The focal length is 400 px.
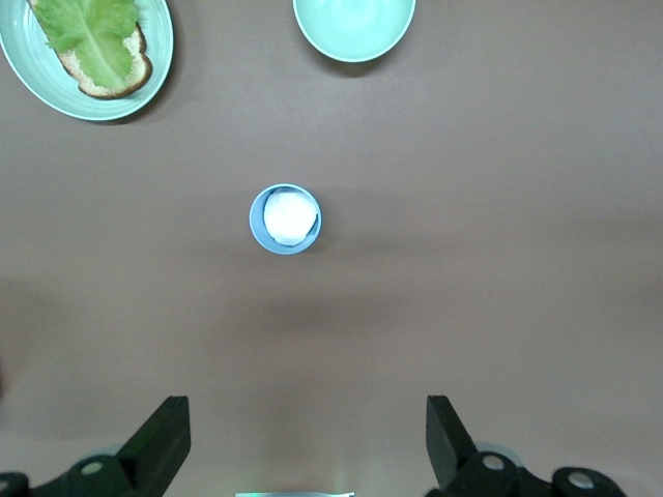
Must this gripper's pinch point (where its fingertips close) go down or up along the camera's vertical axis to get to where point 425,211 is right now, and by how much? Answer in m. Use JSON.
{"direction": "up", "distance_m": 0.119}

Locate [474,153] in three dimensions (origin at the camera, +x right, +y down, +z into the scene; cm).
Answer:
(18.7, -13.2, 53.3)

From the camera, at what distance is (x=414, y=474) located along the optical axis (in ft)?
2.14

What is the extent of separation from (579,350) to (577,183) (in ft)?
0.83

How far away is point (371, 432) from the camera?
63.1 cm

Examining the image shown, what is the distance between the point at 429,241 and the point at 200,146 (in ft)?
1.09

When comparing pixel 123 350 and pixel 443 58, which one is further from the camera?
pixel 123 350

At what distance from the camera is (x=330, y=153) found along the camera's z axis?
20.86 inches

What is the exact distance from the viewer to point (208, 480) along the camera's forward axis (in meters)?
0.65

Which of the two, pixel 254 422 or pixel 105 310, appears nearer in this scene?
pixel 105 310

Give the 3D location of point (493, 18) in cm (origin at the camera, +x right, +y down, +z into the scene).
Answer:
(19.7, -29.2, 49.4)

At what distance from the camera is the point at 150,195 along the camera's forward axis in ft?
1.76

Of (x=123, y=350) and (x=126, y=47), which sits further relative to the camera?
(x=123, y=350)

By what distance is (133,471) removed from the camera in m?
0.11

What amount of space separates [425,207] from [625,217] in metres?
0.28

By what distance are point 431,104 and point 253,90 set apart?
0.23 m

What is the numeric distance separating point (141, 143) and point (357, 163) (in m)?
0.28

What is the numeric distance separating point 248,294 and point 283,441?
25.0 cm

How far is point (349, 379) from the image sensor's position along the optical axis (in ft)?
2.00

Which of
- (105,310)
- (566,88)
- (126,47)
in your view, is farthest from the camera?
(105,310)

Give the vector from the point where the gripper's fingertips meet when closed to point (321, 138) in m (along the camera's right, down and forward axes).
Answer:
(-0.007, -0.212, 0.361)

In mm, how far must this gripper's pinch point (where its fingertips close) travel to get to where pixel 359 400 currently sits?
485

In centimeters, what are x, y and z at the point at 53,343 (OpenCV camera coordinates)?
(-41.5, 13.3, 58.6)

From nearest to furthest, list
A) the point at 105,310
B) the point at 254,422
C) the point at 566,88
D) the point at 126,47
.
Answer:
the point at 126,47
the point at 566,88
the point at 105,310
the point at 254,422

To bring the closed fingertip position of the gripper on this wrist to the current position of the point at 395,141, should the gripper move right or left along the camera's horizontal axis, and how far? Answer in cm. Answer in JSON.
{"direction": "right", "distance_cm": 9.0}

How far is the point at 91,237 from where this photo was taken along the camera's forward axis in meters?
0.55

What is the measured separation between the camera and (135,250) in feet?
1.82
